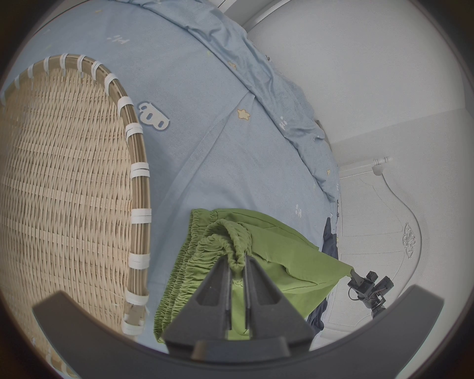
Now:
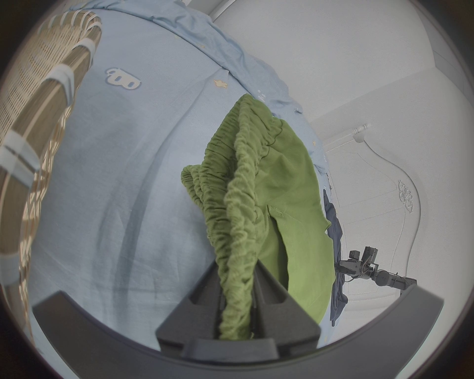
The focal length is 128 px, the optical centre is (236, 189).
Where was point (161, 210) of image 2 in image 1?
[178, 240]
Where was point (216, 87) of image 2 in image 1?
[238, 120]
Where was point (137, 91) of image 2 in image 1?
[166, 132]
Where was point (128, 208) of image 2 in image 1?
[157, 238]
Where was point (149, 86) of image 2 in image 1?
[176, 127]
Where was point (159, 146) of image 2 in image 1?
[182, 191]
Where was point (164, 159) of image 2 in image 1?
[184, 202]
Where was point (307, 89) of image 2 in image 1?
[335, 110]
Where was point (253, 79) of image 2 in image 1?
[278, 106]
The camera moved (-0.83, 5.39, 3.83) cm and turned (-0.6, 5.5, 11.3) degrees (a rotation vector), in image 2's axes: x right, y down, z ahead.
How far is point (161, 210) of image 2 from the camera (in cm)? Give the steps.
Match in image 1: (178, 240)
Lens distortion: too large to triangulate
Depth by eye ≈ 9.0 cm
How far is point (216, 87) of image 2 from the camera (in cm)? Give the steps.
Match in image 1: (238, 120)
Lens distortion: too large to triangulate
Depth by eye ≈ 20.3 cm
